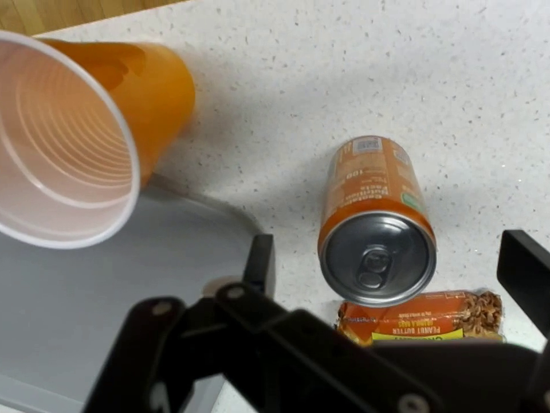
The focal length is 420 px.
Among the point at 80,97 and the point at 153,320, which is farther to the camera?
the point at 80,97

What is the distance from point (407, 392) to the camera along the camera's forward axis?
0.070 meters

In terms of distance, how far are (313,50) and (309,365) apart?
0.213 metres

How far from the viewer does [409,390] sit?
0.070m

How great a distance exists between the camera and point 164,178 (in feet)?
1.021

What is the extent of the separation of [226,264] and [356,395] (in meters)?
0.269

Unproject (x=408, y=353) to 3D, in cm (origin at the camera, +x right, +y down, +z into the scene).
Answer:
(2.9, 3.2, 8.9)

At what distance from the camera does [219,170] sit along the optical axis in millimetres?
300

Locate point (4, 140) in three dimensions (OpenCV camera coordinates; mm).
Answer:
(-131, -32, 215)

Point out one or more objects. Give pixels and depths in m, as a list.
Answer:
- upright orange can (374, 189): 0.195 m

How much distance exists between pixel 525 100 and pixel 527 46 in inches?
1.23

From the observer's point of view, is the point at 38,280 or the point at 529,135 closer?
the point at 529,135

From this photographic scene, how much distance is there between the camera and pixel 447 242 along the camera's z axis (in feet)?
0.971

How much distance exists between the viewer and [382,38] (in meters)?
0.242

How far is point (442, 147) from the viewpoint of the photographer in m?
0.265

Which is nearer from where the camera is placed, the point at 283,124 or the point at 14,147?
the point at 14,147

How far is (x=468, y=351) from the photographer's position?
0.089 metres

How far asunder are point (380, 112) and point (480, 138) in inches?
2.62
